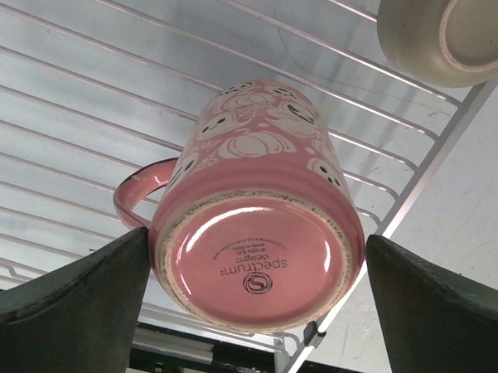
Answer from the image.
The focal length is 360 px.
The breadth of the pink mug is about 8.4 cm.
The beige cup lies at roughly 15.6 cm from the camera.
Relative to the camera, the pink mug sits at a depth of 12.6 cm.
